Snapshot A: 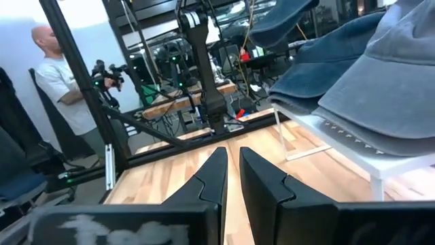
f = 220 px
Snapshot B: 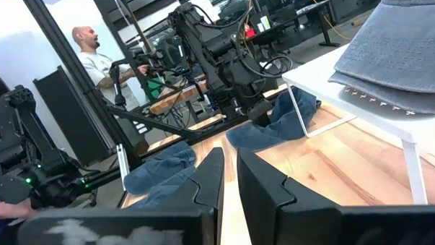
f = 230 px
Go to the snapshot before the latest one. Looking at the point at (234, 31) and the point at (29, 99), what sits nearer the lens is the point at (29, 99).
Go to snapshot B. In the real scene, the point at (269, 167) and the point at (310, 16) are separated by 476.3 cm, point to point.
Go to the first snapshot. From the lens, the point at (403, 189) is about 36.9 cm away.
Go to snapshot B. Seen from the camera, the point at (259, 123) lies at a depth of 58.7 cm.
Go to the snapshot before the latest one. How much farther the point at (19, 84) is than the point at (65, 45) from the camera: 244.6 cm.
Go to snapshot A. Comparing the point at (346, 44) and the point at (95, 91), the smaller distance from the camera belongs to the point at (346, 44).
